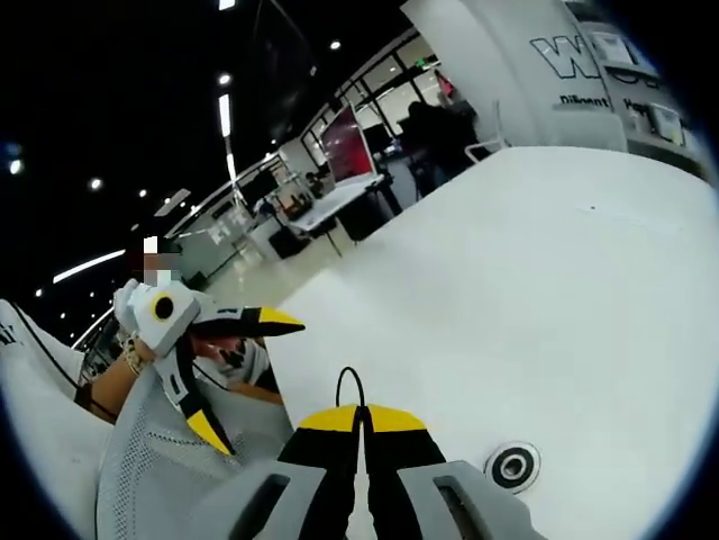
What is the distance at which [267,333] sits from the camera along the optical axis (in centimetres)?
22.8

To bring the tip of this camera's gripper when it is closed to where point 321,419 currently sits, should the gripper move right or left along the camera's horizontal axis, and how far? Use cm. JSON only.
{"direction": "left", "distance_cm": 2.1}

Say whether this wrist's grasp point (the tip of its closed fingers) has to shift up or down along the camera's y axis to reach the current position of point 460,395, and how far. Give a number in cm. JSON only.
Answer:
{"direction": "down", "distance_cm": 3.9}

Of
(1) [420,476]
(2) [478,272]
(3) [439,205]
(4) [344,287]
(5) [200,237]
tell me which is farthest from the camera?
(5) [200,237]

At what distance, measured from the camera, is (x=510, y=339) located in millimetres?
206

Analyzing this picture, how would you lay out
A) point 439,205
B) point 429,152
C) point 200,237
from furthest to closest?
1. point 200,237
2. point 429,152
3. point 439,205

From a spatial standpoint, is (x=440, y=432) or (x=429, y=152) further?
(x=429, y=152)

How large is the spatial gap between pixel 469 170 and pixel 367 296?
24.56 inches

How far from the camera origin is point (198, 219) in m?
3.673

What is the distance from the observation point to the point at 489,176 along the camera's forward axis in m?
0.573

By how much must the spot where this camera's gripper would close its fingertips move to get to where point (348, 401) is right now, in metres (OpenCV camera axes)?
(-0.020, 0.066, 0.119)

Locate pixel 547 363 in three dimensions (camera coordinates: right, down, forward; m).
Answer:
(0.170, 0.071, 0.163)

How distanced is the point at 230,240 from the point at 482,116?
4.366 m

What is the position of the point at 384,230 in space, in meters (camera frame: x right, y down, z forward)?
(0.054, -0.142, 0.585)

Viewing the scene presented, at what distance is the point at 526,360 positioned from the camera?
0.179 meters

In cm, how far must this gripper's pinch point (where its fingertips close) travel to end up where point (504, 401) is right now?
13.1

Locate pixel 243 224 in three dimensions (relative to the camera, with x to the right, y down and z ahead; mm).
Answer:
(-2256, -1170, 3985)

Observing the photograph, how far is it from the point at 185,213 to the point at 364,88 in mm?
4022

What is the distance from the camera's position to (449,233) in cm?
42.3

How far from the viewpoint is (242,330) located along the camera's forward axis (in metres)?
0.223

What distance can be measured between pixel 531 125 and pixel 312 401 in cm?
196.7

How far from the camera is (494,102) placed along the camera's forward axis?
1202 mm

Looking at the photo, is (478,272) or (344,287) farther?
(344,287)

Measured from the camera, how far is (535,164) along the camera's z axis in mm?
504

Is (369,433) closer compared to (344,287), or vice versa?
(369,433)

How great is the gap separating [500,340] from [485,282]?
95 millimetres

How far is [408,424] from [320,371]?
239mm
